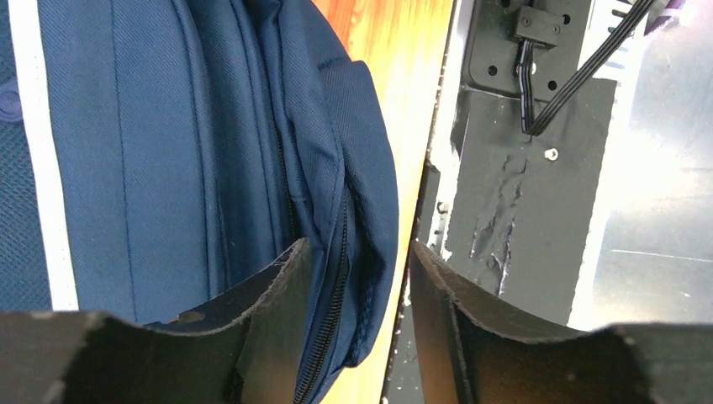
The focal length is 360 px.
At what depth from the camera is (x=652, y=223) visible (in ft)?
0.811

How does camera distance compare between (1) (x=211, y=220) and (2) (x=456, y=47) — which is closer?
(1) (x=211, y=220)

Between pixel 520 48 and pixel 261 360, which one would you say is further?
pixel 520 48

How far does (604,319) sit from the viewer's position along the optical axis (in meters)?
0.248

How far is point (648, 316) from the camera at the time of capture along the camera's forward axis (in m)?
0.253

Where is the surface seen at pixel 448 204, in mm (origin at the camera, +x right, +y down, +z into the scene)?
(53, 0, 228)

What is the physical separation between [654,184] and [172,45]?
0.294m

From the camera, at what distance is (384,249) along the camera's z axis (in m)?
0.170

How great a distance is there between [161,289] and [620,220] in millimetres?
274

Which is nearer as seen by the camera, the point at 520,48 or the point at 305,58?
the point at 305,58

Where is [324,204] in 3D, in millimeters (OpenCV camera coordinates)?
(-16, 0, 151)

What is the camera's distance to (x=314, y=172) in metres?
0.148

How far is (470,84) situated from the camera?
22.2 centimetres

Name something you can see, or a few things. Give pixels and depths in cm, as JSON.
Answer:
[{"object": "black rail", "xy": [521, 168], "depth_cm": 23.1}, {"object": "bag", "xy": [168, 143], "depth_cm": 13.6}]

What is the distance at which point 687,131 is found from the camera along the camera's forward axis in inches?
9.64

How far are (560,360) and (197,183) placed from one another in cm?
13.5

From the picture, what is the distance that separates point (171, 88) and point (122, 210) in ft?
0.162

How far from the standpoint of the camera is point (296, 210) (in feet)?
0.514
